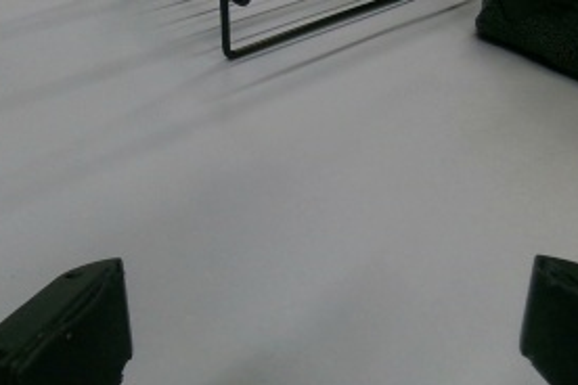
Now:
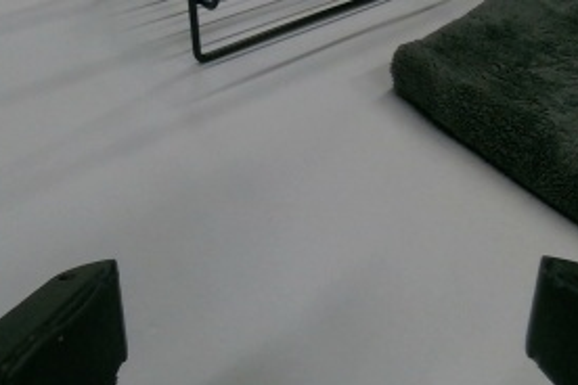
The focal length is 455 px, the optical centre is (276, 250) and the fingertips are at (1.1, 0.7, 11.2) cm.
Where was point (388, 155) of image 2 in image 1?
[417, 151]
